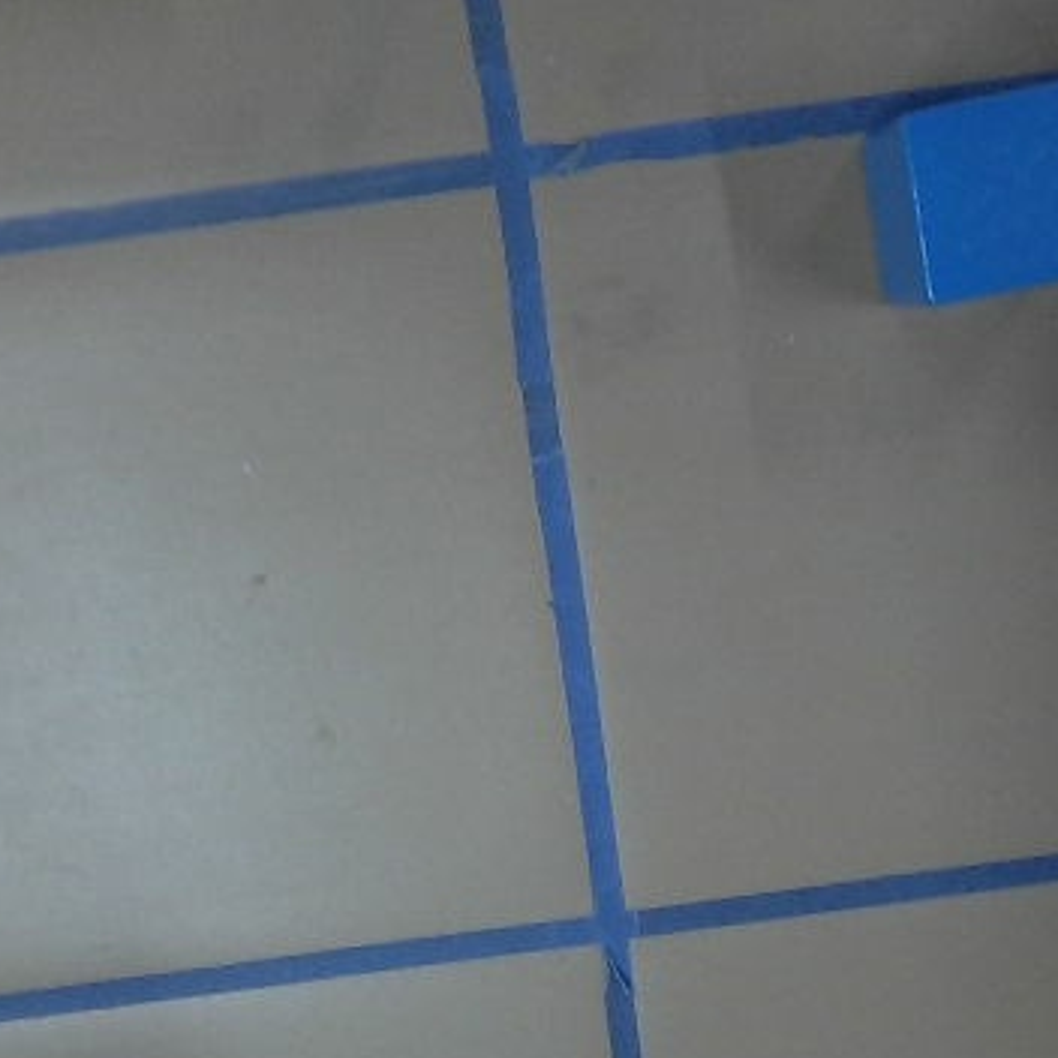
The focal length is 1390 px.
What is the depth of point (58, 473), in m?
0.422
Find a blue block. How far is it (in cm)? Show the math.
Pixel: (987, 196)
Edges: (969, 101), (1005, 290)
Apparent size = sqrt((1005 - 969)^2 + (290 - 101)^2) = 192 px
Actual size ≈ 4.9 cm
Distance = focal length * actual size / apparent size = 1390 * 4.9 / 192 = 35.5 cm
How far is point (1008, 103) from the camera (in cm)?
35.8
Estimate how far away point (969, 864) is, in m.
0.459
